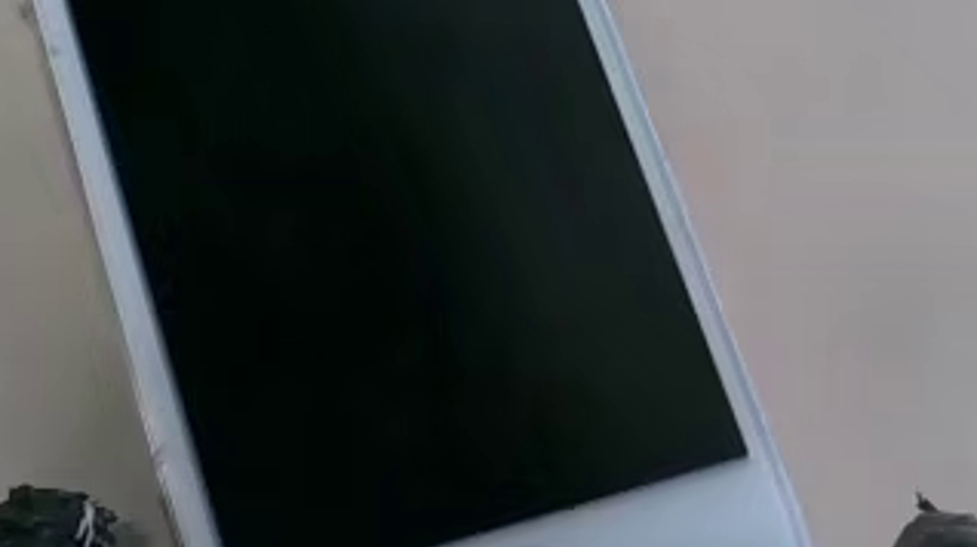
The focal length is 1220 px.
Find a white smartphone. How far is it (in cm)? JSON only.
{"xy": [477, 484], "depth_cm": 10.9}
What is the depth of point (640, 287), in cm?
11.6
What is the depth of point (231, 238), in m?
0.111
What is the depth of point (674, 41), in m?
0.126
